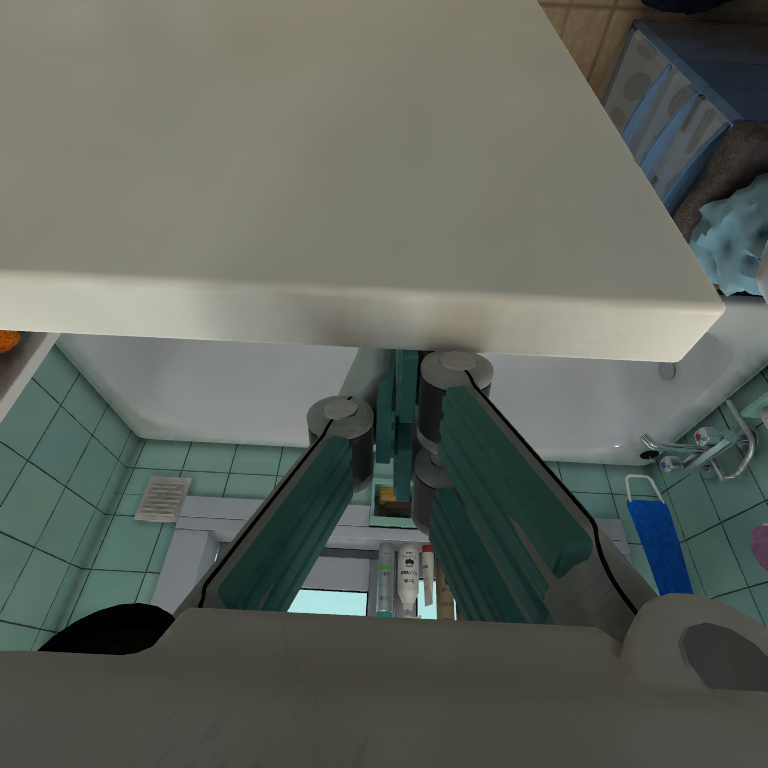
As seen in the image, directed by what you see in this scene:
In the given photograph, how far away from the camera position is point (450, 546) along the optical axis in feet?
0.292

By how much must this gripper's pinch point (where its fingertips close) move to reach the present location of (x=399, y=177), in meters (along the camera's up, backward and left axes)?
(0.046, 0.027, 0.000)

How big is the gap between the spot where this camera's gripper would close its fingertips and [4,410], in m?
0.542

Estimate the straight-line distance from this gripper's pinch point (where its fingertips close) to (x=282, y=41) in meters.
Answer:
0.135

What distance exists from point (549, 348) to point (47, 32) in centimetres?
21.6

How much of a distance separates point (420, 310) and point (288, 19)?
0.172 metres

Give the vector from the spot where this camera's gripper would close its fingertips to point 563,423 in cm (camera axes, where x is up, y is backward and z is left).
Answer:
(-13.3, -126.3, -58.3)

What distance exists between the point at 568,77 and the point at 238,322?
0.142m

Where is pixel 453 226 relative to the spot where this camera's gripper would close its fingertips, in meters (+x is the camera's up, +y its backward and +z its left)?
(0.030, 0.039, -0.011)

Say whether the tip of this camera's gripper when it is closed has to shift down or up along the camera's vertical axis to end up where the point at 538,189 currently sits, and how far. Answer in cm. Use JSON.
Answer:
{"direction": "up", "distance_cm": 4.3}

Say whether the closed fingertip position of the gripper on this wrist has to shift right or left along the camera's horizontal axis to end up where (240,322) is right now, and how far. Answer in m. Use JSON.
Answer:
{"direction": "left", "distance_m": 0.033}

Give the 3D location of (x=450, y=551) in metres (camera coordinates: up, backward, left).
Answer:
(-0.035, -0.088, -0.014)

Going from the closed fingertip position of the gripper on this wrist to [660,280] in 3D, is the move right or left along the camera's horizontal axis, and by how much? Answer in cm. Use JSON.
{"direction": "right", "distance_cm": 4.9}

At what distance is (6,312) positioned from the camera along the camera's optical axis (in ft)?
0.287

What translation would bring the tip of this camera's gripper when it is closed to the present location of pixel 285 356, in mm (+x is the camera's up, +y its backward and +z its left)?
(94, -1378, 353)

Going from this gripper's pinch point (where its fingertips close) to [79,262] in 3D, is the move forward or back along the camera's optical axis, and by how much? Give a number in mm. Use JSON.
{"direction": "back", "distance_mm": 49}

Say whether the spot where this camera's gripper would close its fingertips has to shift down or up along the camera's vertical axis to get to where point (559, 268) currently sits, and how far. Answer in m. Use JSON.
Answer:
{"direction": "up", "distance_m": 0.019}

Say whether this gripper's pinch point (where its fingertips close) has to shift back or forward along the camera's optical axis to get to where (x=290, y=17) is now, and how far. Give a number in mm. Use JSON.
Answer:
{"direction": "forward", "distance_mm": 47}

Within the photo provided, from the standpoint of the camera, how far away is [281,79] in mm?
138

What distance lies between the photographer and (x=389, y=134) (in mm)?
116
